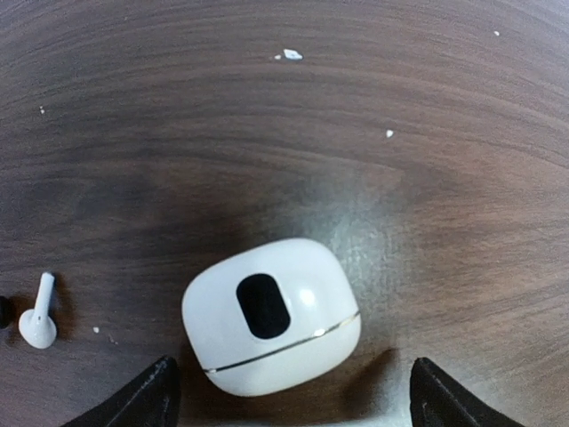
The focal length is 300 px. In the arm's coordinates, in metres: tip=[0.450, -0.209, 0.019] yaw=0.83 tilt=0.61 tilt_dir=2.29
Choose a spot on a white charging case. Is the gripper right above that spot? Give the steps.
White charging case: at (271, 315)
Going straight down, the gripper lands at: (295, 377)
Error right in the image ≈ -0.009 m
Error up in the image ≈ 0.024 m
Image right, in the arm's axes = (cos(yaw), sin(yaw)) = (cos(0.83), sin(0.83)) = (0.675, 0.738)
Image up, in the arm's axes = (-sin(yaw), cos(yaw)) = (-0.738, 0.675)
Move = error right · image right + error up · image up = -0.009 · (0.675, 0.738) + 0.024 · (-0.738, 0.675) = (-0.024, 0.010) m
Goal = tip + move = (0.450, -0.209) + (-0.024, 0.010) = (0.426, -0.199) m
Length of the move = √((-0.024)² + 0.010²) = 0.026 m
Lined up (within 0.02 m)? 0.026 ≥ 0.02, so no
